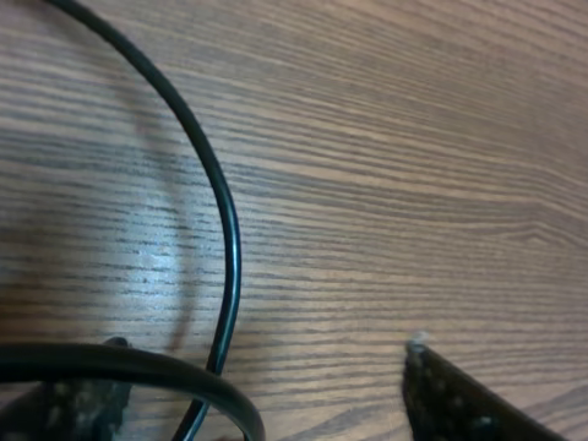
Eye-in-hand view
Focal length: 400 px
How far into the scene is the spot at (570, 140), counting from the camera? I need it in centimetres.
approximately 26.4 centimetres
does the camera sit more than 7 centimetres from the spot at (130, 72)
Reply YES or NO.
YES
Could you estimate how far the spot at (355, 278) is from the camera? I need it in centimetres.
approximately 17.7 centimetres
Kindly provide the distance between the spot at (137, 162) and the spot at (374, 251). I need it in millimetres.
approximately 108 millimetres
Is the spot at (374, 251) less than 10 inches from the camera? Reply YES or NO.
YES
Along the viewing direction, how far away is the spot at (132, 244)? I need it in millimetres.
approximately 137 millimetres
